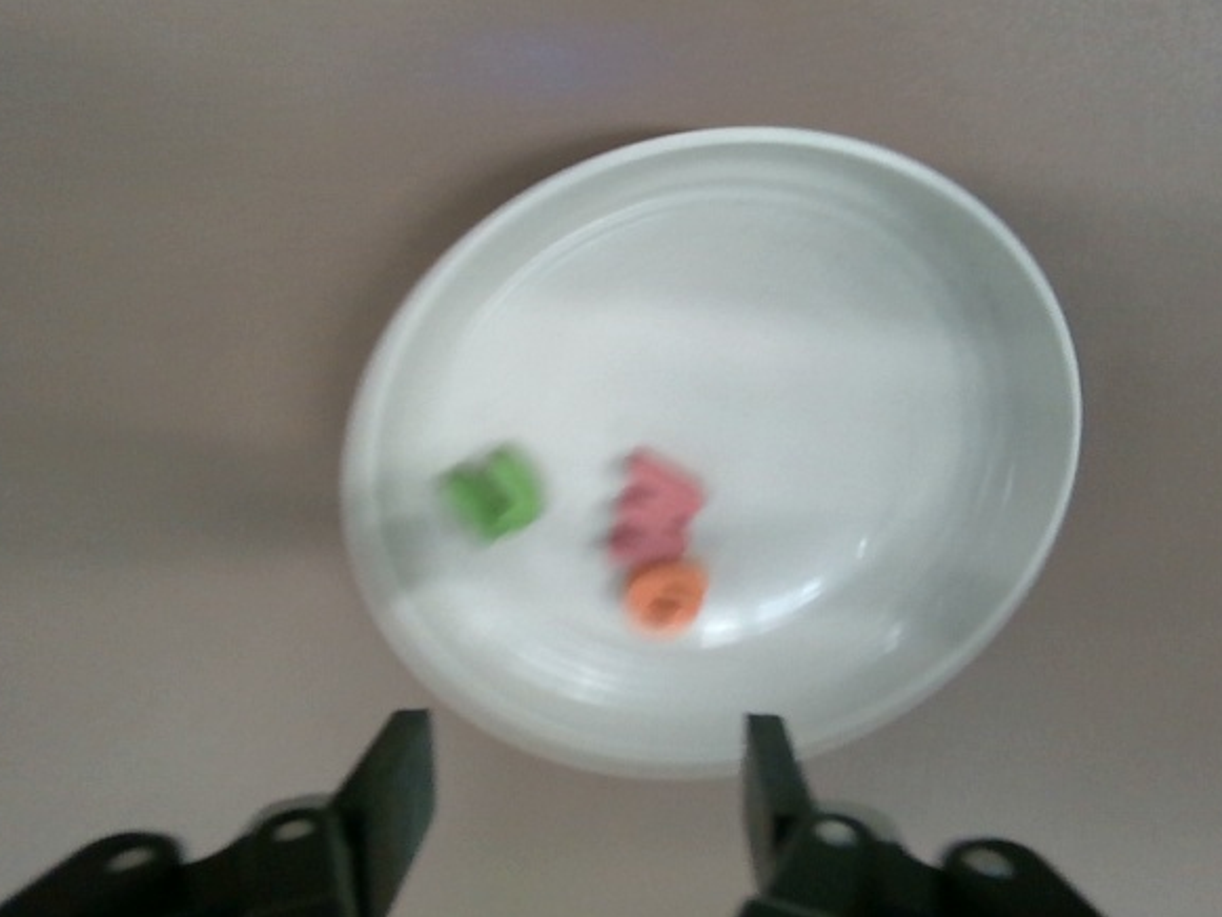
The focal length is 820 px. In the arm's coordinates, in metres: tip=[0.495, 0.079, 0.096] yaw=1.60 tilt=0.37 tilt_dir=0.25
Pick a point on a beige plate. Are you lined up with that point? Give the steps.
Beige plate: at (810, 266)
Going straight down, the gripper lands at: (580, 513)
Gap right in the picture ≈ 0.064 m
Gap up in the picture ≈ 0.074 m
Picture right, in the arm's axes = (cos(yaw), sin(yaw)) = (cos(1.60), sin(1.60)) = (-0.029, 1.000)
Picture up, in the arm's axes = (-sin(yaw), cos(yaw)) = (-1.000, -0.029)
Move = gap right * picture right + gap up * picture up = 0.064 * (-0.029, 1.000) + 0.074 * (-1.000, -0.029) = (-0.076, 0.062) m
Target = tip + move = (0.495, 0.079) + (-0.076, 0.062) = (0.419, 0.141) m
Length of the move = sqrt((-0.076)^2 + 0.062^2) = 0.098 m
Lined up (within 0.02 m)? 0.098 >= 0.02, so no
